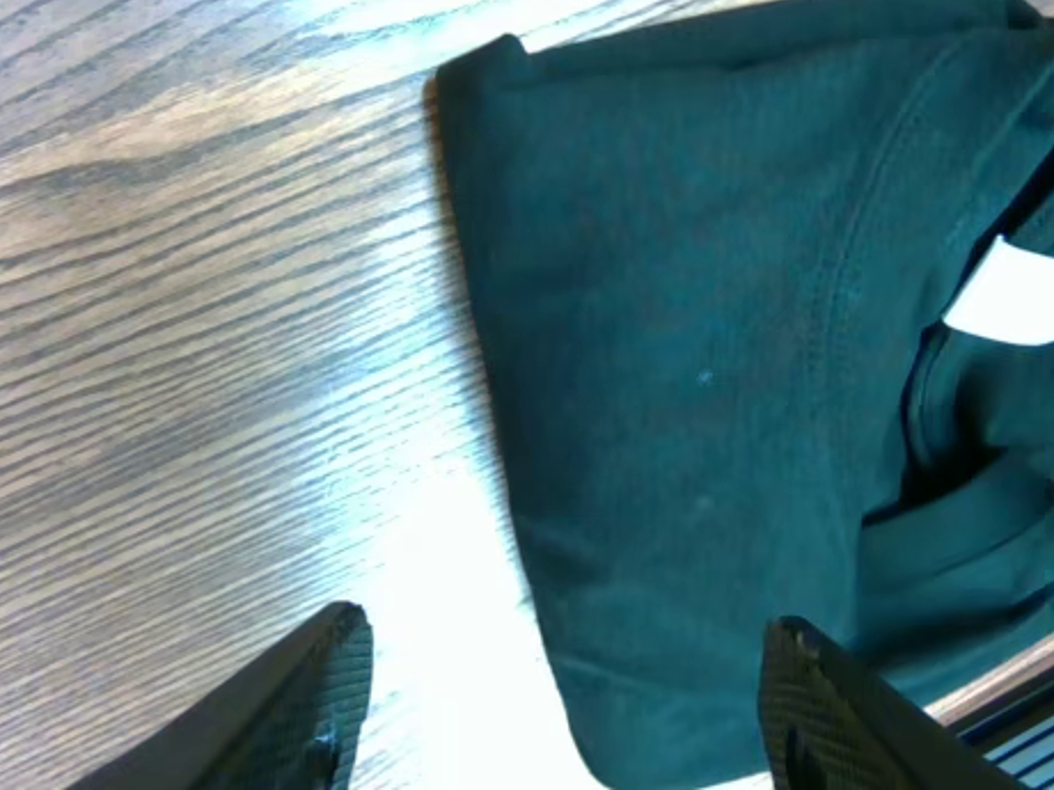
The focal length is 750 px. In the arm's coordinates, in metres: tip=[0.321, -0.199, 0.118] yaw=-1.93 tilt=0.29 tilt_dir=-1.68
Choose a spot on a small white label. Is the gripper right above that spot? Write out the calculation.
Small white label: pixel (1029, 289)
Where the gripper would land: (444, 334)
Offset right in the image ≈ 0.181 m
Offset up in the image ≈ 0.007 m
Image right, in the arm's axes = (cos(yaw), sin(yaw)) = (cos(-1.93), sin(-1.93)) = (-0.352, -0.936)
Image up, in the arm's axes = (-sin(yaw), cos(yaw)) = (0.936, -0.352)
Move = offset right × image right + offset up × image up = 0.181 × (-0.352, -0.936) + 0.007 × (0.936, -0.352) = (-0.057, -0.172) m
New position = tip + move = (0.321, -0.199) + (-0.057, -0.172) = (0.264, -0.371) m
Length of the move = √((-0.057)² + (-0.172)²) = 0.181 m
Lined up (within 0.02 m)? 0.181 ≥ 0.02, so no
